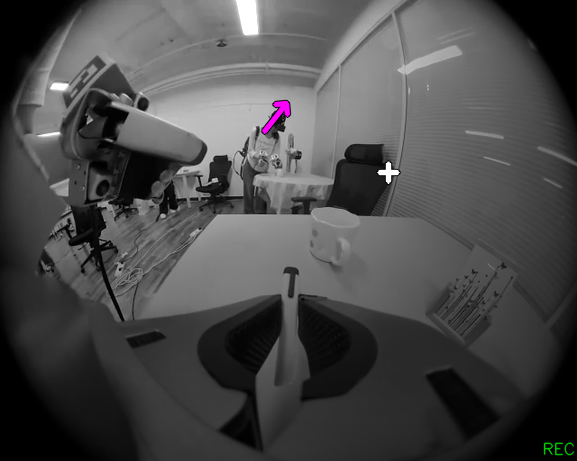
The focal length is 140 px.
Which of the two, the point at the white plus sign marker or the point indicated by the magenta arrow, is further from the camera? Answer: point indicated by the magenta arrow
